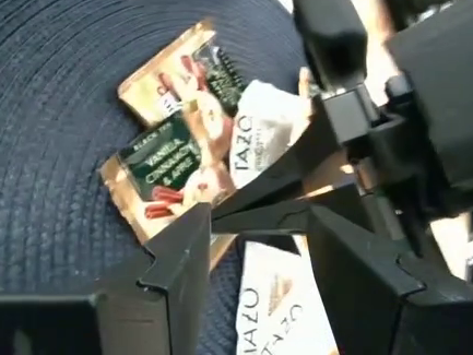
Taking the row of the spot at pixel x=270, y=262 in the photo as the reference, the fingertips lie above it.
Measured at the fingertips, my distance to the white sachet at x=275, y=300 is 4.2 inches.
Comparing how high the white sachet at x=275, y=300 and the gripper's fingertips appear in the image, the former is lower.
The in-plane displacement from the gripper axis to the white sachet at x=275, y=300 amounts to 0.5 inches to the right and 3.4 inches down.
